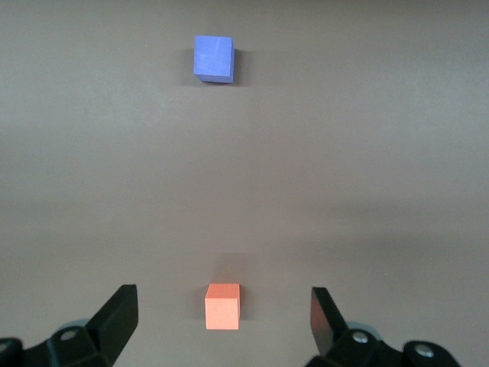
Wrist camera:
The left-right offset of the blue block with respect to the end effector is 4.0cm to the left.
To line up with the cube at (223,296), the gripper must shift left.
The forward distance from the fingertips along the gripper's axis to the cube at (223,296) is 37.4cm.
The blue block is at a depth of 47.5cm.
